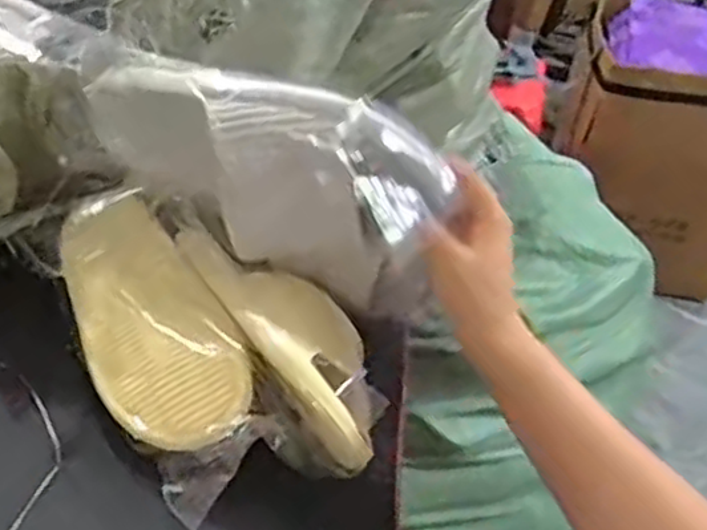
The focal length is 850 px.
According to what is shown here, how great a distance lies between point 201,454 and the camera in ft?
1.884

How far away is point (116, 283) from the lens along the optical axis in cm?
64.1

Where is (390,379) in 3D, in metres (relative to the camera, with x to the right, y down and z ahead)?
(0.029, 0.092, 0.685)

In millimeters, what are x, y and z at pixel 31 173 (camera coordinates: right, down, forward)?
(-255, -72, 660)

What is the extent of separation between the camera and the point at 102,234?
2.208ft

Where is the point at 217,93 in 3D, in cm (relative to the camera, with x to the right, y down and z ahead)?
(-8.6, -10.8, 53.2)

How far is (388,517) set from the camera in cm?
57.6

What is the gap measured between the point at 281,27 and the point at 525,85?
4.285 feet

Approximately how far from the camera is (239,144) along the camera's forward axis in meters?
0.537

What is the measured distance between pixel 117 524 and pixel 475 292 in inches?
10.75

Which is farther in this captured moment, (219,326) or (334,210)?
(219,326)

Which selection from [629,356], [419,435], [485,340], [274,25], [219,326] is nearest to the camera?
[485,340]

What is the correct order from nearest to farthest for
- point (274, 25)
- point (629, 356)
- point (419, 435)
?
point (274, 25)
point (419, 435)
point (629, 356)

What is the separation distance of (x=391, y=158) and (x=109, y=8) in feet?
0.833

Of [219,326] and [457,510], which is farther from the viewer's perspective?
[457,510]

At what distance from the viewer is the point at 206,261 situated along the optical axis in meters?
0.633

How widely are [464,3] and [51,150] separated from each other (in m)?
0.382

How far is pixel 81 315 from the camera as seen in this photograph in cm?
63.7

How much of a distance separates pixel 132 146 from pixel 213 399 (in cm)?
20.7

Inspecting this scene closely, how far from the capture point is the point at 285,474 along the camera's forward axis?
56.5 centimetres

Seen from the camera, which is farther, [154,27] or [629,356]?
[629,356]

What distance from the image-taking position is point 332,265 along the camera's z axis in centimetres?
59.0

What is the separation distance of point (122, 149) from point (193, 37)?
3.96 inches
